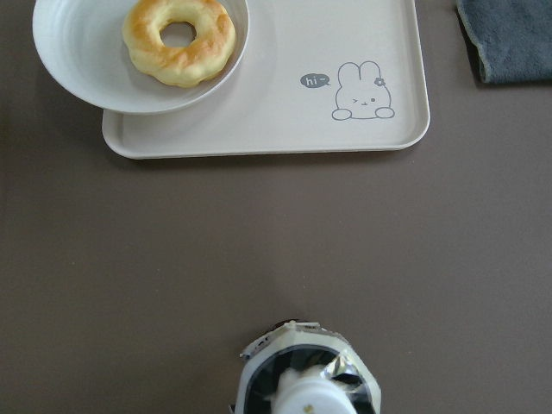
the spot at pixel (x=198, y=134) distance from viewpoint (centimeters)	37.9
depth at the spot at pixel (x=521, y=182) (centimeters)	36.3
the spot at pixel (x=423, y=97) vs the spot at pixel (x=410, y=373) closest	spot at pixel (x=410, y=373)
true distance the spot at pixel (x=423, y=97) to the spot at pixel (x=198, y=134) (centimeters)	21.6
the spot at pixel (x=504, y=149) camera distance (centimeters)	37.1
the spot at pixel (x=397, y=150) depth from viewpoint (centimeters)	37.3
camera-to-spot at pixel (x=18, y=238) distance (centimeters)	35.7
